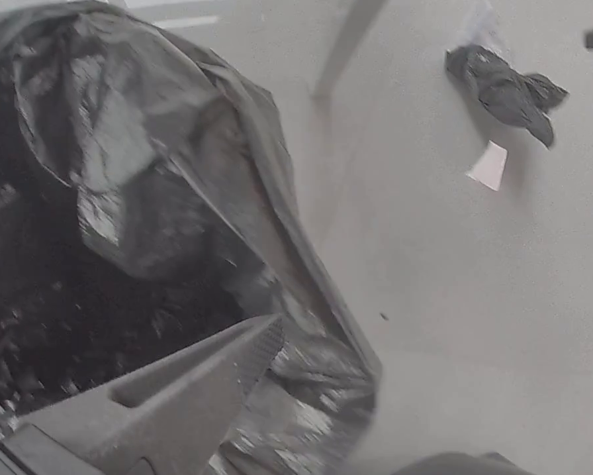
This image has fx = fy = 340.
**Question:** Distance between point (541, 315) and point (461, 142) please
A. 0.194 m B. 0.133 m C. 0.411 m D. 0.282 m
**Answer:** D

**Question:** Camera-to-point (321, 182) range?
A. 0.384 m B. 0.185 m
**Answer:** A

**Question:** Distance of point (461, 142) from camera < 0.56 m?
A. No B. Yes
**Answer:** B

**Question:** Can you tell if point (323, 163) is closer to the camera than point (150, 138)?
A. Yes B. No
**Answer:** B

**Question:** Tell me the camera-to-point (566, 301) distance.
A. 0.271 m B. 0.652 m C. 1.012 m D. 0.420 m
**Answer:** D

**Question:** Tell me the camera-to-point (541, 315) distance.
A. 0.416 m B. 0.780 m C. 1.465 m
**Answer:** A

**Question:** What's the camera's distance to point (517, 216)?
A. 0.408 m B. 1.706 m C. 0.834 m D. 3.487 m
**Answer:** A

